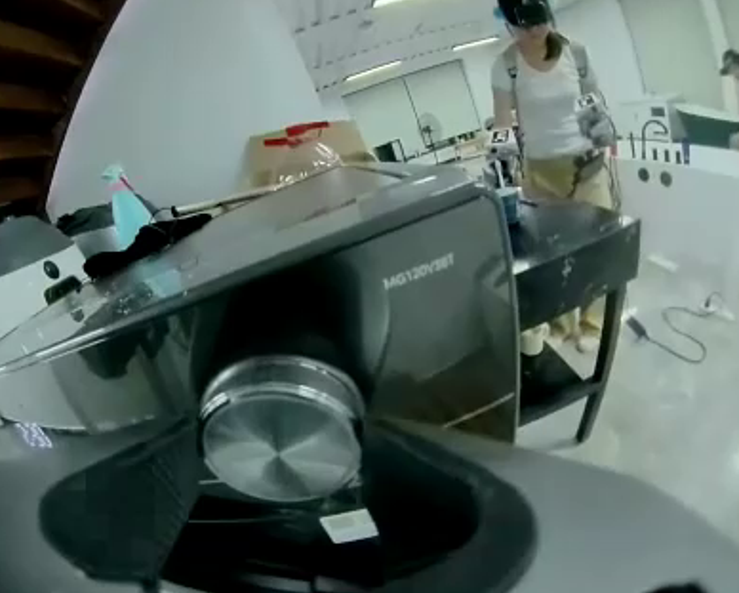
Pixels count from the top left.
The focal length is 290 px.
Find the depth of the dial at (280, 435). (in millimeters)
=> Maybe 93 mm.
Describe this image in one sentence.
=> A wide-angle view past black gripper jaws shows a dark glossy appliance with a round silver knob, and behind it a person in a white top and headset stands by a black table in a bright room.
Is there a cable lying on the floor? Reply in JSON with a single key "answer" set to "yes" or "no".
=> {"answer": "yes"}
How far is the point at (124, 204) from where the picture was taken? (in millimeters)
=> Approximately 388 mm.
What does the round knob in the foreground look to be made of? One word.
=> Metal
